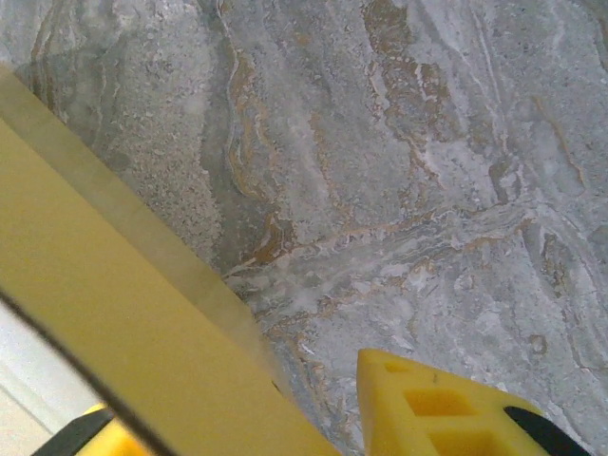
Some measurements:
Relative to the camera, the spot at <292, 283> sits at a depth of 22.3 centimeters.
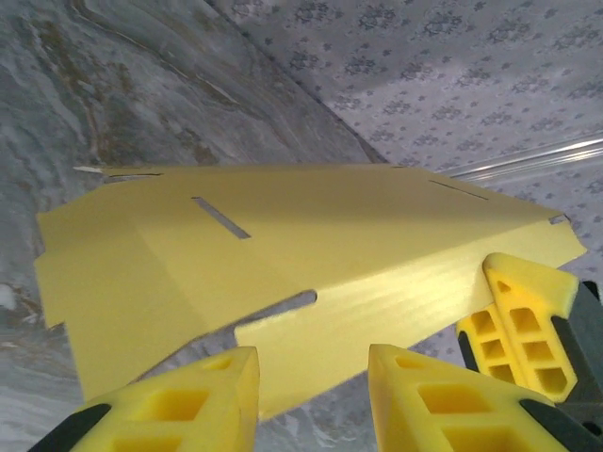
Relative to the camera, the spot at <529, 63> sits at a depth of 52.4 centimeters.
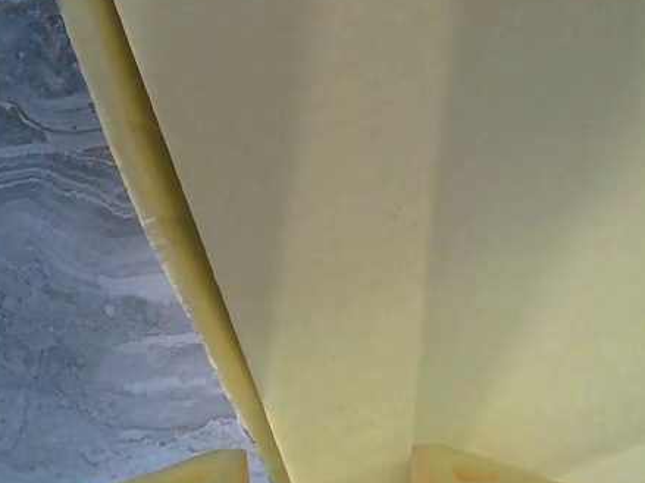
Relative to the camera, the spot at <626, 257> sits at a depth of 10.7 centimeters.
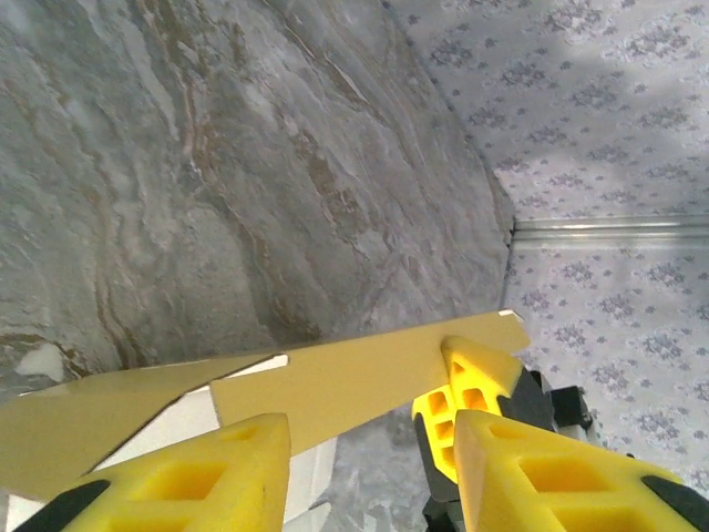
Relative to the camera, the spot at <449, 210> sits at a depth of 57.3 centimeters.
